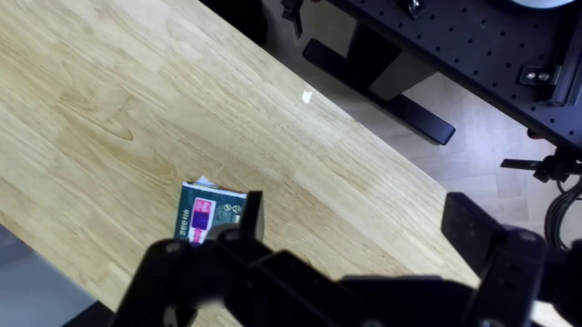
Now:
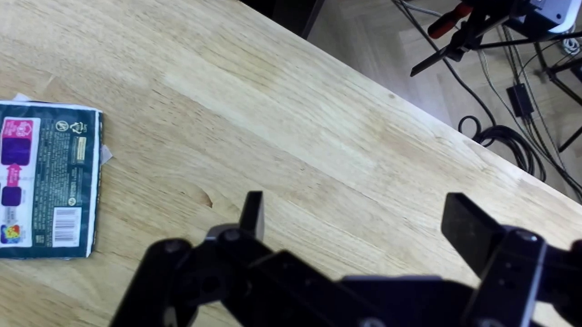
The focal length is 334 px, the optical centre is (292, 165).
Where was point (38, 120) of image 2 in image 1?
[214, 202]
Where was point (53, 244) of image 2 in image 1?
hidden
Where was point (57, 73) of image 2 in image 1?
[225, 164]
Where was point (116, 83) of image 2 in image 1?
[261, 175]
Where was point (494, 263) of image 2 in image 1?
on the gripper
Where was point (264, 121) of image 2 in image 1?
[360, 216]
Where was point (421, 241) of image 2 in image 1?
out of view
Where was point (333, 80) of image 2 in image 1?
[421, 192]
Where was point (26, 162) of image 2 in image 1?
[205, 228]
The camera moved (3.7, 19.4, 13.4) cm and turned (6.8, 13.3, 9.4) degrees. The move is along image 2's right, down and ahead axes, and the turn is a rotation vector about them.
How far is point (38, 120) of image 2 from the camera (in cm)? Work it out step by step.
Same point in image 1: (214, 202)
Lens distortion: small
With the camera's turn undone = (214, 202) rotated by (-6.8, -13.3, -9.4) degrees = (135, 268)
Disparity in y = 268 - 120 = 148 px
Pixels from centre = 268 - 165 = 103 px
Depth = (focal length · move down - pixels from centre · move ahead) / disparity = (334 · 19.4 - 103 · 13.4) / 148 = (6479.6 - 1380.2) / 148 = 5099.4 / 148 = 34.5 cm
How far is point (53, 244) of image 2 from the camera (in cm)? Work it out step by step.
Same point in image 1: hidden, so can't triangulate
Estimated depth ≈ 34.0 cm
